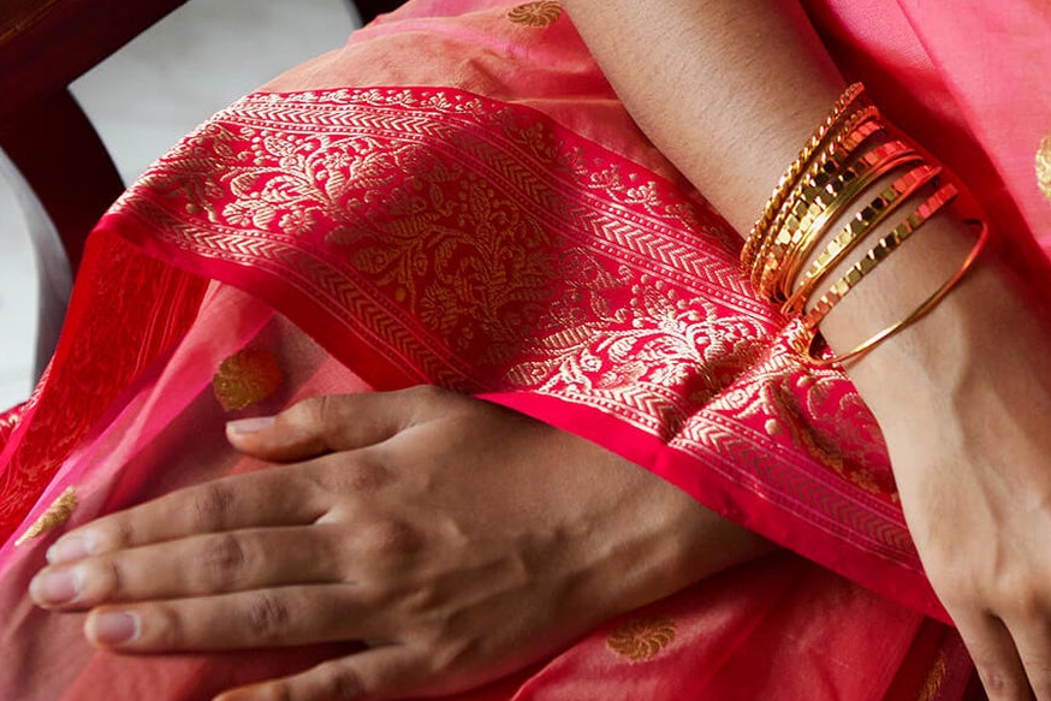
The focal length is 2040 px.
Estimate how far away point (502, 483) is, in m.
0.556
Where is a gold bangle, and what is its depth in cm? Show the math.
Position in the image: (802, 164)
Opposite edges: (742, 259), (859, 81)
Size in the image = sqrt((859 - 742)**2 + (259 - 81)**2) = 213 px
Real size ~ 6.0 cm
Depth = focal length * real size / size in the image = 2040 * 6.0 / 213 = 57.5 cm
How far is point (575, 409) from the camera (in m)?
0.556
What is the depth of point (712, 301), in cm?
58.6
